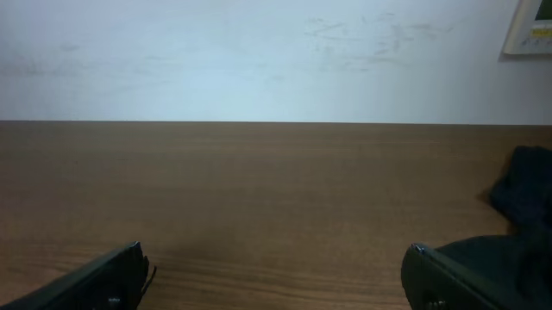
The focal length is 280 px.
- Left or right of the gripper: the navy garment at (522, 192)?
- Should be right.
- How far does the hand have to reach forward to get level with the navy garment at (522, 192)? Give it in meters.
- The navy garment at (522, 192) is 0.228 metres ahead.
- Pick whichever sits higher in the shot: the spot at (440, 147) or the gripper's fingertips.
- In the shot, the spot at (440, 147) appears higher than the gripper's fingertips.
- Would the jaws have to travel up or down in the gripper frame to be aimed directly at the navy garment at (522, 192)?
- Move down.
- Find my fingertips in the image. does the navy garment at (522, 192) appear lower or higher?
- The navy garment at (522, 192) is higher in the image.
